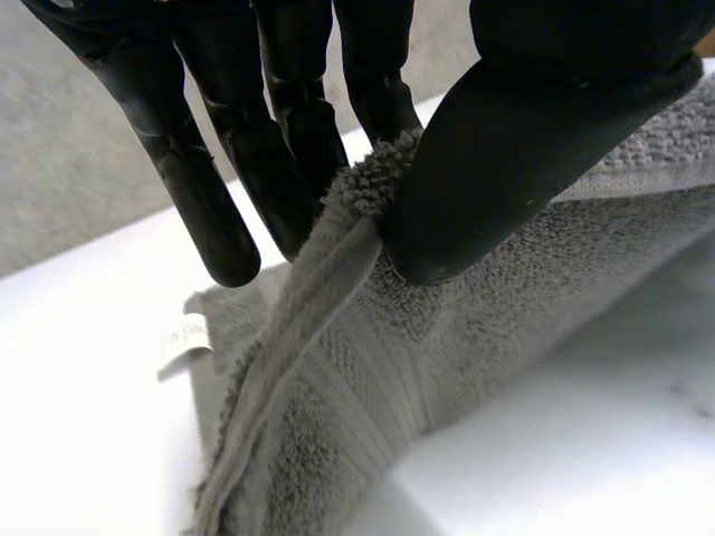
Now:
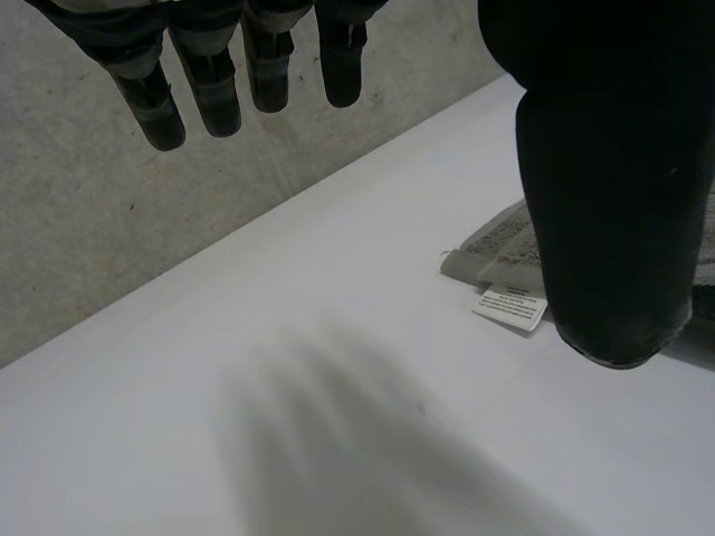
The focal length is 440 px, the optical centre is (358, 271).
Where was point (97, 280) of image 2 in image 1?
[33, 236]
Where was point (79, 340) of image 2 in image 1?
[10, 292]
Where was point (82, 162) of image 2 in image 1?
[27, 116]
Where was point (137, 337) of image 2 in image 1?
[72, 297]
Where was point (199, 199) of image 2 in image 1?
[147, 168]
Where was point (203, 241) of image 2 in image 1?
[147, 209]
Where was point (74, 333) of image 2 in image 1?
[3, 285]
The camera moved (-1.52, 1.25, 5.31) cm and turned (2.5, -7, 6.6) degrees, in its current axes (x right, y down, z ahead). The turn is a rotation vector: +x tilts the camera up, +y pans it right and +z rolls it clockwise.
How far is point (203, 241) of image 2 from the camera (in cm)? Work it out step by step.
Same point in image 1: (147, 209)
Lens distortion: small
Without the rotation = (147, 209) rotated by (-2.5, 7, -6.6) degrees = (206, 251)
Parallax in y = 251 - 241 = 10 px
Pixels from centre = 251 - 271 = -20 px
Depth = (focal length · move down - pixels from centre · move ahead) / parallax = (440 · 1.25 - (-20) · 5.31) / 10 = (550 - (-106.2)) / 10 = 656.2 / 10 = 65.6 cm
